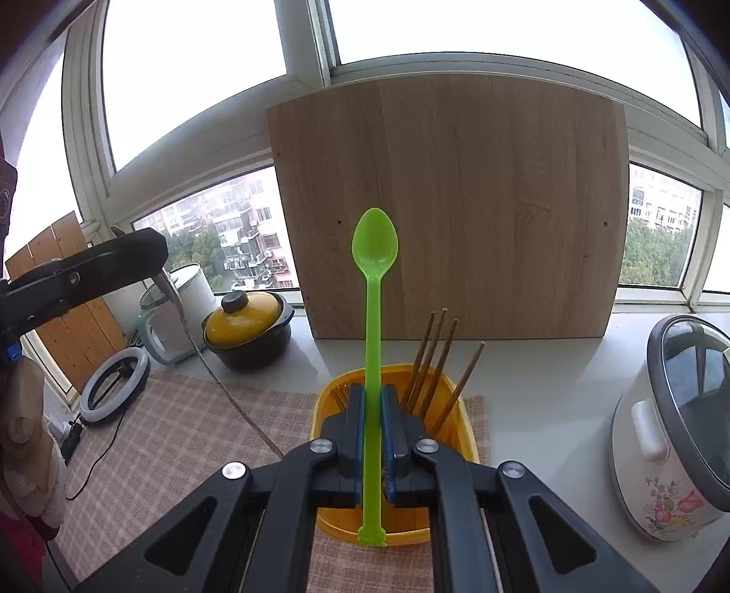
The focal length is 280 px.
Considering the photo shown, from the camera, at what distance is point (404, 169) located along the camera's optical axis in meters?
0.337

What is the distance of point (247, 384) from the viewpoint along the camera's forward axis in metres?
0.444

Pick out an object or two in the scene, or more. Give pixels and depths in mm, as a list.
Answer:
- yellow lid [249,331]: 425 mm
- beige checked cloth [183,438]: 355 mm
- long bright-green plastic spoon [374,319]: 132 mm

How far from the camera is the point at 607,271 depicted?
32.8 cm

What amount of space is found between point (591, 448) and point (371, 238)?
0.367m

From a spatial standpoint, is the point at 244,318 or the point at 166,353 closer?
the point at 244,318

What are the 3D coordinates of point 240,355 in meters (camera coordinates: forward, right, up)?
(0.424, -0.210, -0.062)

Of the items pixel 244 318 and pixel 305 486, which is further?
pixel 244 318

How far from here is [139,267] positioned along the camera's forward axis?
0.075m

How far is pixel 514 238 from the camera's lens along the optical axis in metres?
0.350

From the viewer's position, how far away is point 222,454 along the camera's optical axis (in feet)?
1.087

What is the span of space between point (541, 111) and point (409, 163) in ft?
0.689

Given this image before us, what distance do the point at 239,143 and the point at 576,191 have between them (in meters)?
0.538

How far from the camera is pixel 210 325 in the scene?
0.445 metres

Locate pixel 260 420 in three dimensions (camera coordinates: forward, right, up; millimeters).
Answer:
(378, -160, -154)

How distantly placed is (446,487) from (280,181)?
0.433m

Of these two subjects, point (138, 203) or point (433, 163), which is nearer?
point (433, 163)

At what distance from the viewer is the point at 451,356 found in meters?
0.430
